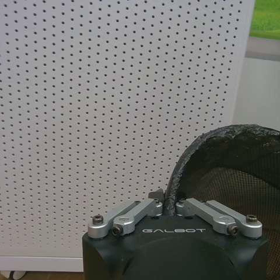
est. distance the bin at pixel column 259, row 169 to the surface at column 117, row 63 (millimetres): 336
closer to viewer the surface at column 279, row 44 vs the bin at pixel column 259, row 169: bin at pixel column 259, row 169
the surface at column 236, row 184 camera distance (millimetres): 280
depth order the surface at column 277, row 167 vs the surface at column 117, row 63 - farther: surface at column 117, row 63
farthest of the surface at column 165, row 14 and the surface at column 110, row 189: surface at column 110, row 189
